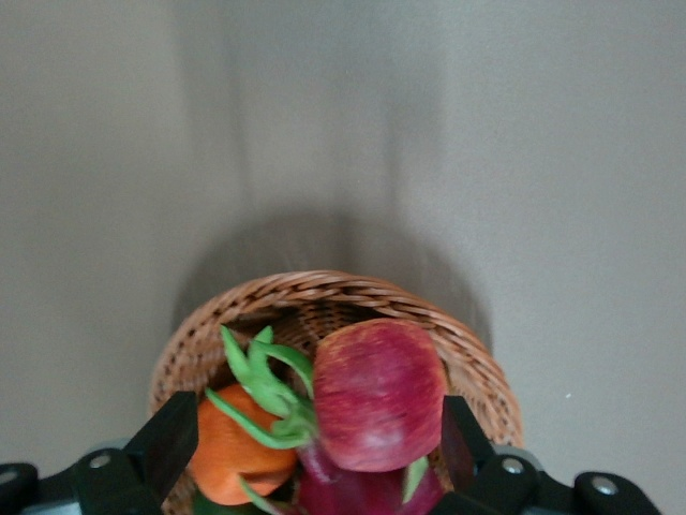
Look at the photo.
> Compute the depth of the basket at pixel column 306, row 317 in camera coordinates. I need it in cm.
26.1 cm.
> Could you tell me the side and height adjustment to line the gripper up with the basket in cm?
1.5 cm left, 1.9 cm up.
